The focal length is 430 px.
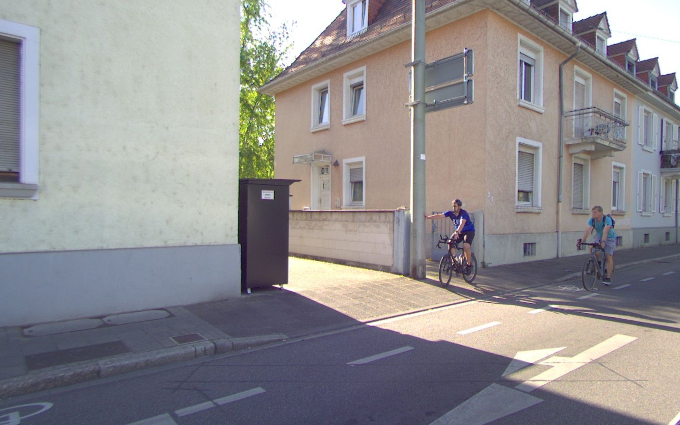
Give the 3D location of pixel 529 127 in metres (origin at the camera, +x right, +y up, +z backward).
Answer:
(6.09, 2.64, -13.64)

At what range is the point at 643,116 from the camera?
68.0ft

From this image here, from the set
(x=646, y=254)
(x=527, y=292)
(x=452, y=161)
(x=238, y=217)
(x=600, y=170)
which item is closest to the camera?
(x=238, y=217)

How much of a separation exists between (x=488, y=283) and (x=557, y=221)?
277 inches

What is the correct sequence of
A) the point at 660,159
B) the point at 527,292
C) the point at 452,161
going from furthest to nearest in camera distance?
the point at 660,159 > the point at 452,161 > the point at 527,292

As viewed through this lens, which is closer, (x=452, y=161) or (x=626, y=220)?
(x=452, y=161)

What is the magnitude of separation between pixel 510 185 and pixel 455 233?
4632 mm

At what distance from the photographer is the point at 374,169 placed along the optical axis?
15.6 m

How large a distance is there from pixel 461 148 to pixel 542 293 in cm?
543

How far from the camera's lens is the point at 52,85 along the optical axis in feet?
18.3

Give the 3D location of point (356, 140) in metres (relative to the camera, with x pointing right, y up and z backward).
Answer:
(0.62, 2.65, -16.39)

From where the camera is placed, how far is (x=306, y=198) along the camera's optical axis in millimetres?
18982

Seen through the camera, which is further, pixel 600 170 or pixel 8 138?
pixel 600 170

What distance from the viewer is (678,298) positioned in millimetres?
8039

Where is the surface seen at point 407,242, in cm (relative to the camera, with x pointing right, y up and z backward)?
(158, -68, -990)

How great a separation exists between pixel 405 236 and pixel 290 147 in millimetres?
11391

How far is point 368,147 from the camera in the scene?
51.9 ft

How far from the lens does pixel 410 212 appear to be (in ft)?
32.6

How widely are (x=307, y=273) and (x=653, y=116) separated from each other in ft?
72.8

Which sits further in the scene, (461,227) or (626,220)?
(626,220)

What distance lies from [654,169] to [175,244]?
80.3 feet

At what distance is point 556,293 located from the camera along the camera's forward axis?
854cm

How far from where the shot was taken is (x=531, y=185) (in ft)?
46.4
